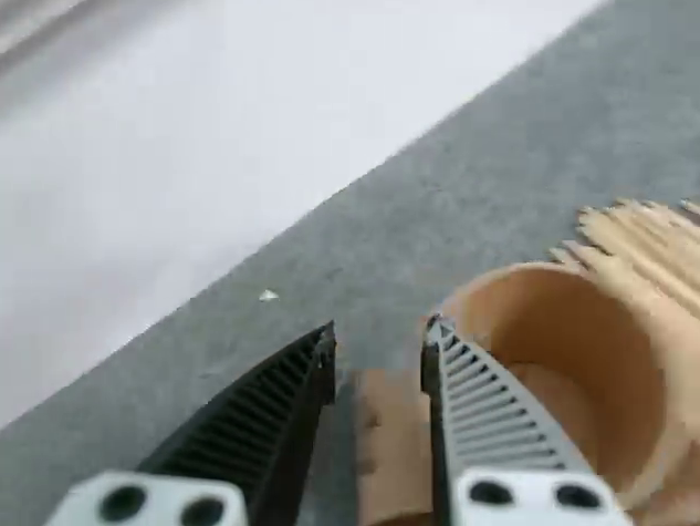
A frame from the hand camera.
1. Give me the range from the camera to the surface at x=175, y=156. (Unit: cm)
roughly 33.9 centimeters
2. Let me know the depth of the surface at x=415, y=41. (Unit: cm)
roughly 37.8 centimeters
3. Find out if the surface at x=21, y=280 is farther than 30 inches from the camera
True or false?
false
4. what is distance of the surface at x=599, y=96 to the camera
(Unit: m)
roughly 0.397 meters
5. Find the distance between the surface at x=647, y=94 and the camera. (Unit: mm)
roughly 386 millimeters
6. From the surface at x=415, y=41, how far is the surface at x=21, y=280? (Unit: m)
roughly 0.329 meters
